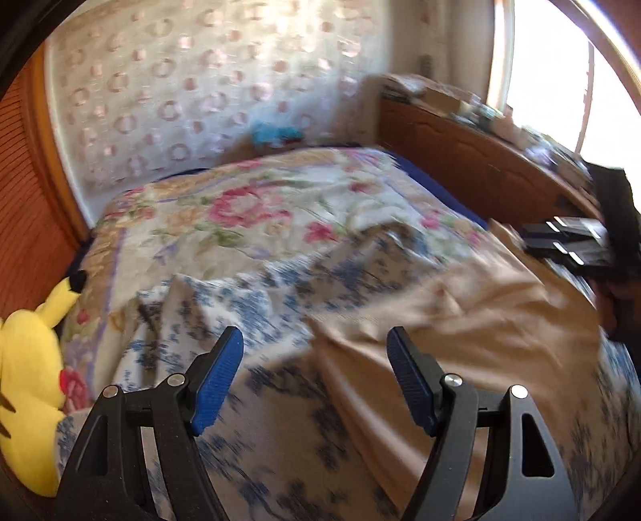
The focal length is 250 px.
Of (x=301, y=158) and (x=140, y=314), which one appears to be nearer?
(x=140, y=314)

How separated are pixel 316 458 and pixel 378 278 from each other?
15.54 inches

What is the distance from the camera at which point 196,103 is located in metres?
1.167

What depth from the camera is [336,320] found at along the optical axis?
159mm

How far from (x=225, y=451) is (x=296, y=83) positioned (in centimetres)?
183.6

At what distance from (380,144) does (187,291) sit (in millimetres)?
1929

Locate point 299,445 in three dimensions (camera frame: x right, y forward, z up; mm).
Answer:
(-9, 116, -101)

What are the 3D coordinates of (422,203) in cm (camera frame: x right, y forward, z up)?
(39.2, 82.1, 24.0)

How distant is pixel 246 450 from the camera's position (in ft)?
0.367

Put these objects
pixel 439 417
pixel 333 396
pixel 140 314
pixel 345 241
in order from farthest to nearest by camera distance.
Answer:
pixel 345 241 > pixel 140 314 > pixel 333 396 > pixel 439 417

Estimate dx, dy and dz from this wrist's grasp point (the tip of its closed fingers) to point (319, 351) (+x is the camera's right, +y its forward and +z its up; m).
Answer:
(0.003, 0.020, -0.017)

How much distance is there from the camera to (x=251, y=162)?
3.283ft

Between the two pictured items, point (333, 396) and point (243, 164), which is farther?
point (243, 164)

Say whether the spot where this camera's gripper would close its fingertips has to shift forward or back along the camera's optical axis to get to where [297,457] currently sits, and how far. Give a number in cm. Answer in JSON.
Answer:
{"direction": "back", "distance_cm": 1.9}

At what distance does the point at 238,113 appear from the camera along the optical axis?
1.344 meters

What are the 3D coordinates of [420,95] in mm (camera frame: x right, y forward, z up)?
(728, 1277, 1195)

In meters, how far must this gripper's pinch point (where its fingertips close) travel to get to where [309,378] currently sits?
0.037

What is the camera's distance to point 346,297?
0.469 metres

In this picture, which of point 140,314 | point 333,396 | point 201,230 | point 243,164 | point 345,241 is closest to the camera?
point 333,396

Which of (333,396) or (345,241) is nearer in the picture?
(333,396)

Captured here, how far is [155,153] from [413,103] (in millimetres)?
1796

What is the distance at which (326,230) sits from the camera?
26.68 inches

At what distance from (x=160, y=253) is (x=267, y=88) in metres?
1.361

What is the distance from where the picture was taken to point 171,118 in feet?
3.799

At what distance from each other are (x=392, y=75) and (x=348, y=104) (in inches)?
16.89

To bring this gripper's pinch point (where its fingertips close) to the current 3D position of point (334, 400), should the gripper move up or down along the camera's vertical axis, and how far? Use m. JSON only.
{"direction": "down", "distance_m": 0.044}

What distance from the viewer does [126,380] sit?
29.4cm
